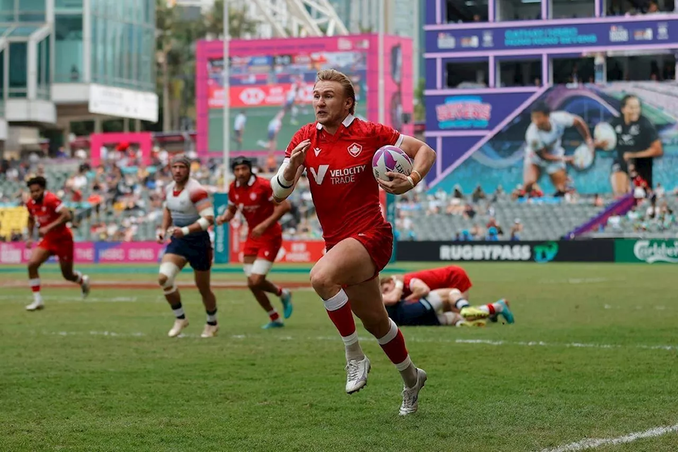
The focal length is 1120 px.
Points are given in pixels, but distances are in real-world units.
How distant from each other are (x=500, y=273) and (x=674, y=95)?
2428cm

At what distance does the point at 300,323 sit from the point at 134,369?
5498 millimetres

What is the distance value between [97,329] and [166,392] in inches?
245

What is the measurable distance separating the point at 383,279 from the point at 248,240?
1.93m

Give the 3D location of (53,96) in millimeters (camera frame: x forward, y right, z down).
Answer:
(66750, -16995, -7732)

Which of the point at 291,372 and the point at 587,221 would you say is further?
the point at 587,221

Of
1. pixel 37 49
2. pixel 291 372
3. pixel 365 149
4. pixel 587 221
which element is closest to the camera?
pixel 365 149

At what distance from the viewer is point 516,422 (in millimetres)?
7191

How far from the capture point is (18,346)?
41.2ft

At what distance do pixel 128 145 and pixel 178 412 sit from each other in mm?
54070

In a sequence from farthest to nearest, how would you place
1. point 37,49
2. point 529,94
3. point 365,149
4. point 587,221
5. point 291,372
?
1. point 37,49
2. point 529,94
3. point 587,221
4. point 291,372
5. point 365,149

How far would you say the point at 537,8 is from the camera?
56.1 metres

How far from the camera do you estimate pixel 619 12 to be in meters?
53.2

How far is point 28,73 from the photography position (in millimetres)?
65250

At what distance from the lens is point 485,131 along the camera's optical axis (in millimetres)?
53719

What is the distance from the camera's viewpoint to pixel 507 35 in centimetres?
5331

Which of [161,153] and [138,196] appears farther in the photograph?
[161,153]

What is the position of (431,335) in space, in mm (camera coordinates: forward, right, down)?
(13461, 1117, 1311)

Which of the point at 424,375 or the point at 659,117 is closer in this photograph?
the point at 424,375

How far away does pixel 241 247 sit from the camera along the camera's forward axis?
37.6m

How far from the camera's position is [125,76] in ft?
233

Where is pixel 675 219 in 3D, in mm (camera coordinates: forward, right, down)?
(42031, 12609, -238)

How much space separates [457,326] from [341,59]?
1927 inches
